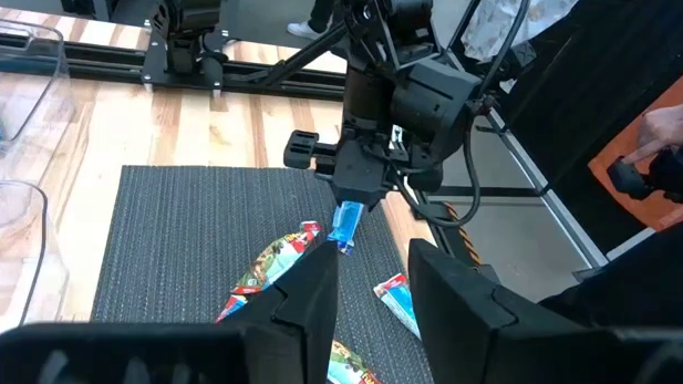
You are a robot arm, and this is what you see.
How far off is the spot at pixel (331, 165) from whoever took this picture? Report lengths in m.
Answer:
0.427 meters
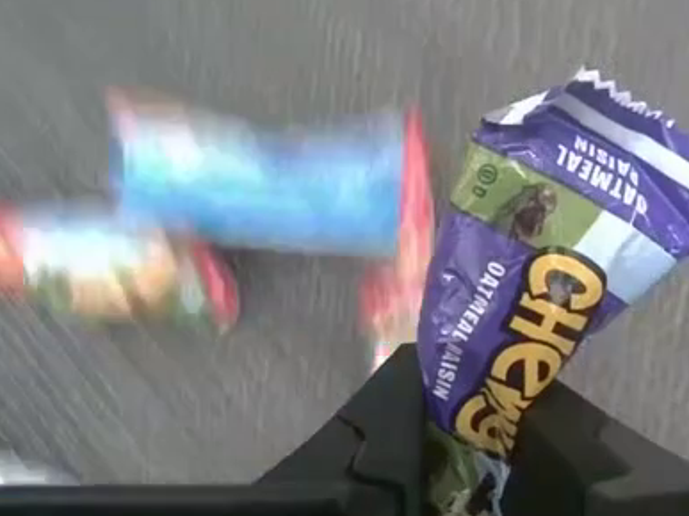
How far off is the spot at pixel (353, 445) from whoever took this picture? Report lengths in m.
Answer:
0.067 meters
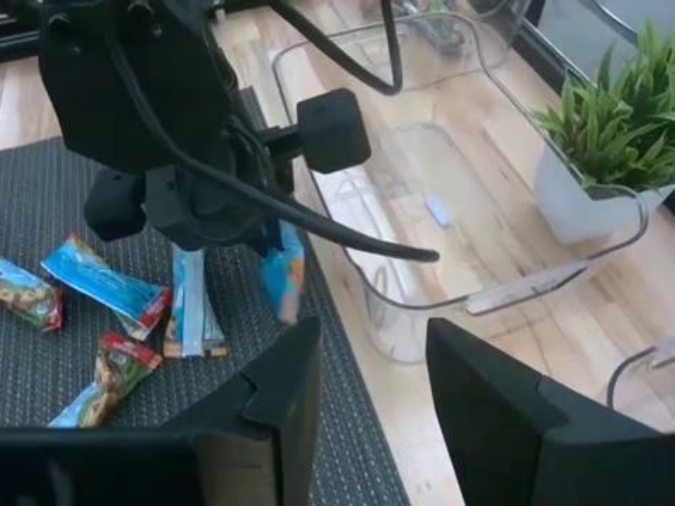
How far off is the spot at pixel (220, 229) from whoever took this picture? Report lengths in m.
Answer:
0.243 meters
